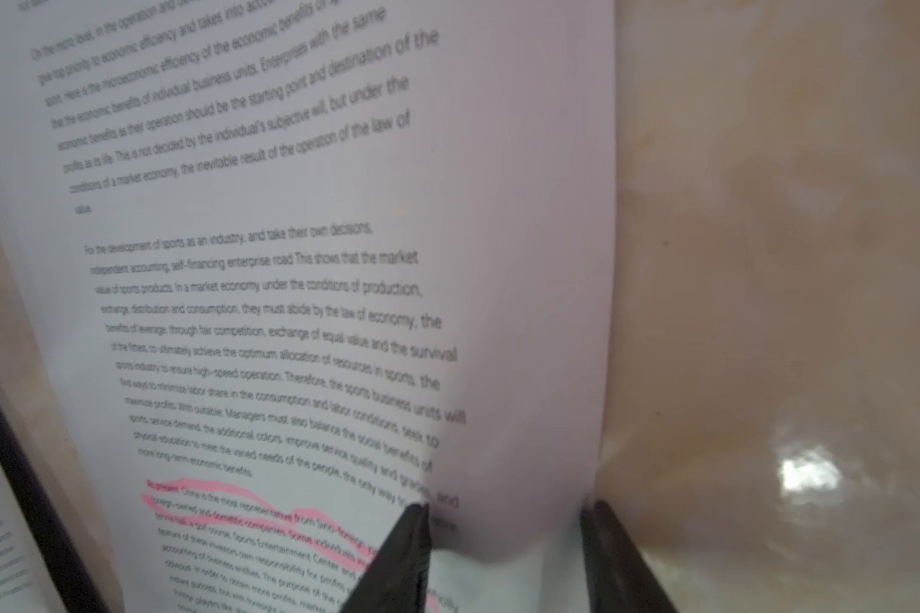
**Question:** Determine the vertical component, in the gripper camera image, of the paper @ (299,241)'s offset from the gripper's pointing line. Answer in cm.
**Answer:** 5.0 up

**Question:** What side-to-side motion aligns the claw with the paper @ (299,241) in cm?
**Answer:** 5.1 left

